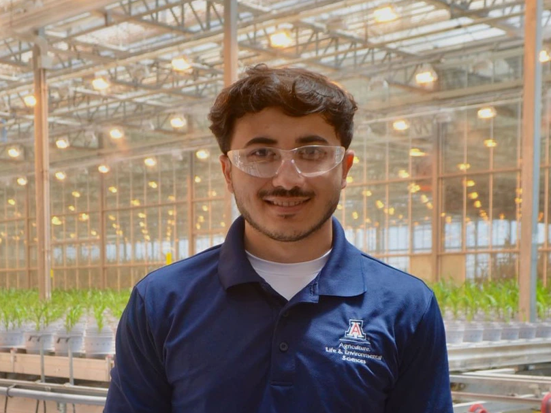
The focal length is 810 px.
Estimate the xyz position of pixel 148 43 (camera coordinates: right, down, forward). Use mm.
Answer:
(-2295, -2947, 14645)

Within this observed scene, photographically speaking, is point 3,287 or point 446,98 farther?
point 3,287

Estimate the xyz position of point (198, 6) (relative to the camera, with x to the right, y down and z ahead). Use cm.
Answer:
(-126, -326, 1323)

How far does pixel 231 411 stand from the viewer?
1.08 metres

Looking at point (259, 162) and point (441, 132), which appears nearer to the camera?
point (259, 162)

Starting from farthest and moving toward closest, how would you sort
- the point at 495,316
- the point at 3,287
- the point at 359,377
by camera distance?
the point at 3,287 → the point at 495,316 → the point at 359,377

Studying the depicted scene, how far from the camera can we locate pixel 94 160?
20.4m

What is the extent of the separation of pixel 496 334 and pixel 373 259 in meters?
5.64

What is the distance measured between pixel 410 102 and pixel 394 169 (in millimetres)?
1313

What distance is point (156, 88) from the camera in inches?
641

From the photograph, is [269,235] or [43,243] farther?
[43,243]

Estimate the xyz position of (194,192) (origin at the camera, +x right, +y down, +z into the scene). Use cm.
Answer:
(-190, -32, 1890)

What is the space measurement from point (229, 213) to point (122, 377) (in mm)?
7037

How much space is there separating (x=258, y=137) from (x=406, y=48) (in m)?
13.9

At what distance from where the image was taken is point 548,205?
14098 mm

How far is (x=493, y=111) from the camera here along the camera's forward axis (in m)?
14.5

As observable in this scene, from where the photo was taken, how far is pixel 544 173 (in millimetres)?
14205

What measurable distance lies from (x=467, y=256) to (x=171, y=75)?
6791 mm

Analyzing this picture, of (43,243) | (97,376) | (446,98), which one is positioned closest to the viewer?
(97,376)

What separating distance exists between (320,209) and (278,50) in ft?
42.5

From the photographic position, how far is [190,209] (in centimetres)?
1887

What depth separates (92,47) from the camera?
46.6 feet

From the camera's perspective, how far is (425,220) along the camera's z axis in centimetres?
1530
